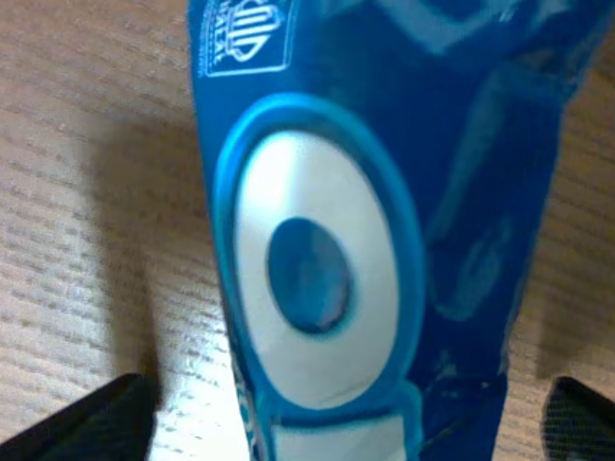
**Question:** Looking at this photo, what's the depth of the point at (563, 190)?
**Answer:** 8.5 centimetres

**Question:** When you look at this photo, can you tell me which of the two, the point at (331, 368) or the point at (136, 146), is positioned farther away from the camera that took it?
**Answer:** The point at (136, 146)

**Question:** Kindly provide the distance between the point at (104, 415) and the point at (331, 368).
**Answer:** 5.1 centimetres

